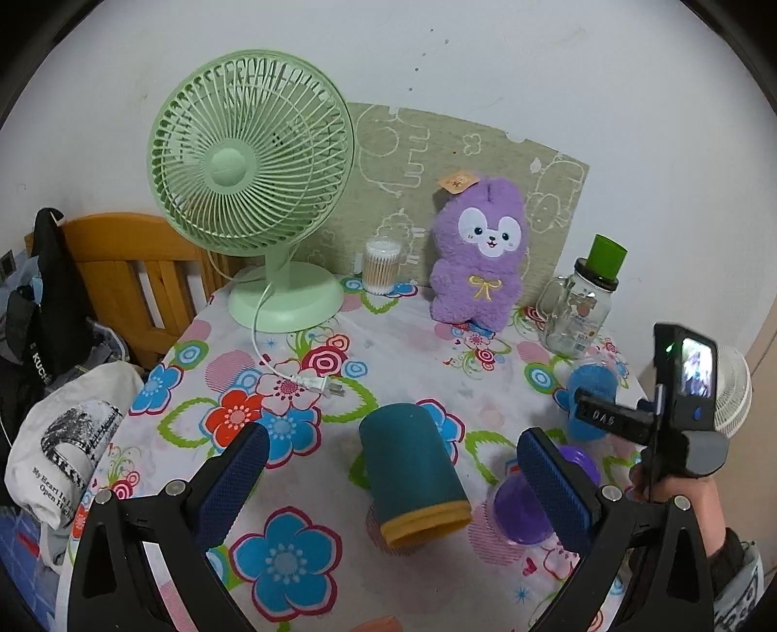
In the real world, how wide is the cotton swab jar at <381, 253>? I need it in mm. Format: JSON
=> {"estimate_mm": 53}
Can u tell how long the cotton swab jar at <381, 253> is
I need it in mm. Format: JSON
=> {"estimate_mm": 88}
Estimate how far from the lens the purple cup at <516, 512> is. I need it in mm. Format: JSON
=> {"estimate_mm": 189}
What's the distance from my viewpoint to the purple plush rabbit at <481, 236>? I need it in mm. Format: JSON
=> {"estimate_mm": 365}
